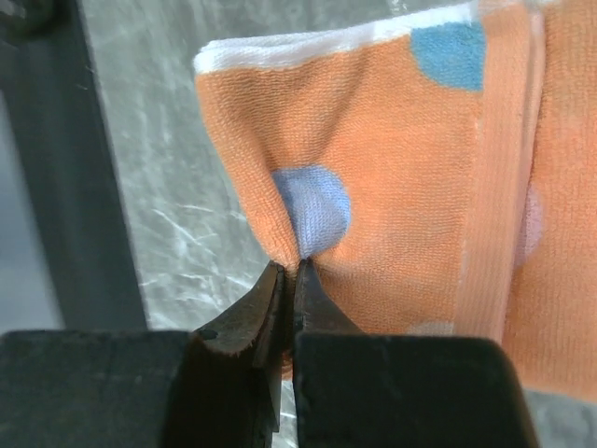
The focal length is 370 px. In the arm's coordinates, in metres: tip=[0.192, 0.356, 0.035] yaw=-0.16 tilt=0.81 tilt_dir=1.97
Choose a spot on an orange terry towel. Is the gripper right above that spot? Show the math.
Orange terry towel: at (411, 151)
Spot straight below the gripper: (321, 251)
Offset right in the image ≈ 0.044 m
Offset up in the image ≈ 0.047 m
Image right, in the arm's axes = (cos(yaw), sin(yaw)) = (cos(-0.16), sin(-0.16)) = (0.987, -0.159)
Image up, in the arm's axes = (-sin(yaw), cos(yaw)) = (0.159, 0.987)
Move = offset right × image right + offset up × image up = 0.044 × (0.987, -0.159) + 0.047 × (0.159, 0.987) = (0.051, 0.039) m
New position = tip + move = (0.192, 0.356) + (0.051, 0.039) = (0.243, 0.395) m
Length of the move = √(0.051² + 0.039²) = 0.064 m
Lined up (within 0.02 m)? 0.064 ≥ 0.02, so no
